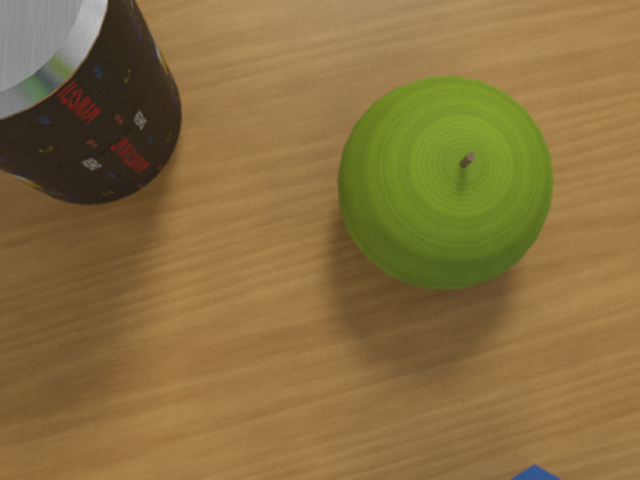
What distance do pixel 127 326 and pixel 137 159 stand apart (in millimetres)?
66

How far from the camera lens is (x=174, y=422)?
0.28 m

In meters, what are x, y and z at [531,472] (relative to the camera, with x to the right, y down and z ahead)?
(0.074, 0.082, 0.278)

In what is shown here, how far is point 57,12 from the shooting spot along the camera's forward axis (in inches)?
6.82

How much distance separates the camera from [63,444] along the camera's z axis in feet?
0.92

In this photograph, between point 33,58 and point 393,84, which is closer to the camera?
point 33,58

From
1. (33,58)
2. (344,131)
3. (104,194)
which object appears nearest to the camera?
(33,58)

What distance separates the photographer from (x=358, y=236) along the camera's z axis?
0.831ft

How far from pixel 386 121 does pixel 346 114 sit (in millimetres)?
58

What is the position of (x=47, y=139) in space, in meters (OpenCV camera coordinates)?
(-0.068, -0.025, 0.198)

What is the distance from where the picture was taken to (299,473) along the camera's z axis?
0.28 metres

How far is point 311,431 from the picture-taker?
0.934 ft

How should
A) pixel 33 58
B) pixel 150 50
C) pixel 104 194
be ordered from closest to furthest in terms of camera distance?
1. pixel 33 58
2. pixel 150 50
3. pixel 104 194

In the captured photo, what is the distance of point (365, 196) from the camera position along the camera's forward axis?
24.1cm

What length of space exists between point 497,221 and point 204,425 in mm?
128

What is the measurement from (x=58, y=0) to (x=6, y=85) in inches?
0.86

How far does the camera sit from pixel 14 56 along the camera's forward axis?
17.2 centimetres

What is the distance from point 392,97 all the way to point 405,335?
9.0cm

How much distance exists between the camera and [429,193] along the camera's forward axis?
9.10 inches

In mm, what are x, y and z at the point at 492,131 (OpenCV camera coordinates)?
(51, -32, 234)

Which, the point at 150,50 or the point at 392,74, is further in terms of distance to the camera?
the point at 392,74

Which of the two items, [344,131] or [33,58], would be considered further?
[344,131]

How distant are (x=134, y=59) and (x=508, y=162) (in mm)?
110
